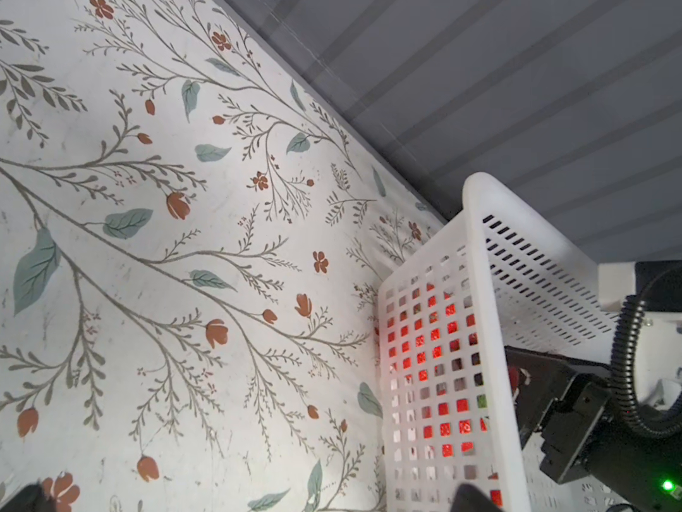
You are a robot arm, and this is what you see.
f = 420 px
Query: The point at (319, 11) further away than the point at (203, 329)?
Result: yes
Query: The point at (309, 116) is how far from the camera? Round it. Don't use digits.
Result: fourteen inches
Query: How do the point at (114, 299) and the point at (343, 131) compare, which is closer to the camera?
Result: the point at (114, 299)
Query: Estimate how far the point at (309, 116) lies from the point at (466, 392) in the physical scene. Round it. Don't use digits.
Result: nine inches
